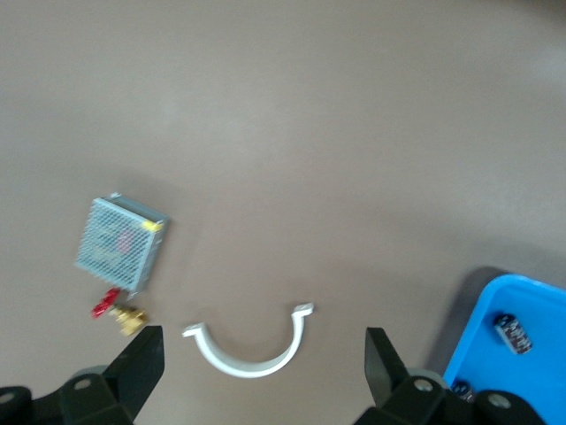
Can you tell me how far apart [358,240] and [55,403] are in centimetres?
42.7

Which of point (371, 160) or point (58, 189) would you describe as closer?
point (371, 160)

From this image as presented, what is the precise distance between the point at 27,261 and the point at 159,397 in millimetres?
314

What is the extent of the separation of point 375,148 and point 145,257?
1.188 ft

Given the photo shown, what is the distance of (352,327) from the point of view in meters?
0.509

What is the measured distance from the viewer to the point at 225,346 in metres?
0.539

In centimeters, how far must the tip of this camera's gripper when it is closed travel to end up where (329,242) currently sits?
34.1

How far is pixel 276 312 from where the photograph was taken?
52.1 centimetres

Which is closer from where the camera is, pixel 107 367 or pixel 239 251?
pixel 107 367

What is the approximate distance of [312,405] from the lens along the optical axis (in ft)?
1.751

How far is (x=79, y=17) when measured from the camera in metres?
0.497

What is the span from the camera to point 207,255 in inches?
20.56

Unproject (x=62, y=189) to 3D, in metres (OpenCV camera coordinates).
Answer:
(-0.353, -0.043, 0.536)

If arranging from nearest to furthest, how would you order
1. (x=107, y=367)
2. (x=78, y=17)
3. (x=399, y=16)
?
(x=107, y=367), (x=399, y=16), (x=78, y=17)

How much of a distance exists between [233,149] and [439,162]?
0.941ft

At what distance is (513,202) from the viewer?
0.458 metres

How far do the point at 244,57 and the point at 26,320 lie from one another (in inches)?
22.00

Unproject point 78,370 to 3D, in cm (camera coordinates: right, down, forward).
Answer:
(-35.3, 26.2, 57.7)

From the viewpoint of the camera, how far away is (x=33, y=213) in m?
0.548

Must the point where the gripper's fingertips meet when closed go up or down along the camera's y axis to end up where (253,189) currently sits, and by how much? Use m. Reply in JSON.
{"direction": "up", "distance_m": 0.102}

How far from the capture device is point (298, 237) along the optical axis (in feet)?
1.644

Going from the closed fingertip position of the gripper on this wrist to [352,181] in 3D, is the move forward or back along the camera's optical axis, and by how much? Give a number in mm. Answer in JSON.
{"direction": "forward", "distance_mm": 317}

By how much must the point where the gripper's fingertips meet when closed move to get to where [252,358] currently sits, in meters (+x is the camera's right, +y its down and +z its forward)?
(-0.042, 0.160, 0.371)

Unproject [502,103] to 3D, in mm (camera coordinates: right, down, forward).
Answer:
(283, -148, 444)

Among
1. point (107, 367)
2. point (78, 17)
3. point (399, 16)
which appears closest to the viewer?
point (107, 367)

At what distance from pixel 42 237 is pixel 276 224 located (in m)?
0.385

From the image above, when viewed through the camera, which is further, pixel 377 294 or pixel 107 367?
pixel 377 294
